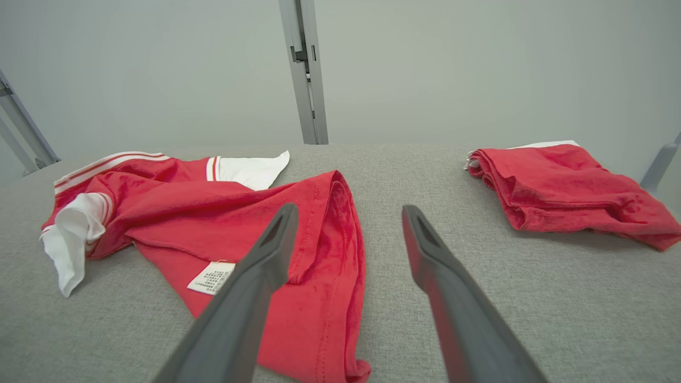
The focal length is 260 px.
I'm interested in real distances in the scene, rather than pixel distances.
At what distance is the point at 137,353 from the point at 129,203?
0.624ft

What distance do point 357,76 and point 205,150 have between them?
0.414m

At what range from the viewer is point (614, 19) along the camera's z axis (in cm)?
53.5

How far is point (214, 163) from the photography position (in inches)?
15.53

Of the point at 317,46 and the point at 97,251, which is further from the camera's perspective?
the point at 317,46

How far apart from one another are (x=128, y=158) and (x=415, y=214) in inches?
15.65

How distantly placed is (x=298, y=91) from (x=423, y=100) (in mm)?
335

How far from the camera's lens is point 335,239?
24.6cm

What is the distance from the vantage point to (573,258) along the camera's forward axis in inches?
8.60

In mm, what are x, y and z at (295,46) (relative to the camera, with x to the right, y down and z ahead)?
(-109, -361, 655)

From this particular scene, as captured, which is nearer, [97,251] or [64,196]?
[97,251]

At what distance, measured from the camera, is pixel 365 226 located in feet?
0.872

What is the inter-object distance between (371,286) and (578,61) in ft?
2.499

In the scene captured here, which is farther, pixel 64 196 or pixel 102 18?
pixel 102 18

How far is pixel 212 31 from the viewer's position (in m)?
0.653

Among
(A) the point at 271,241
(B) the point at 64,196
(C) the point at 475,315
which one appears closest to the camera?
(C) the point at 475,315

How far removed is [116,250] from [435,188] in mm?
355

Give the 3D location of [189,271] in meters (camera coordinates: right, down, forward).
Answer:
(-0.123, 0.067, 0.214)

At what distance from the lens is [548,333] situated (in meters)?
0.172

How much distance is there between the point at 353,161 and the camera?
1.285 feet

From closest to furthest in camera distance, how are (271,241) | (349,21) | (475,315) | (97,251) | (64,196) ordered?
1. (475,315)
2. (271,241)
3. (97,251)
4. (64,196)
5. (349,21)

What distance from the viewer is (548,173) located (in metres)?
0.247

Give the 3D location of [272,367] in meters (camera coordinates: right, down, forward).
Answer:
(-0.041, 0.110, 0.160)
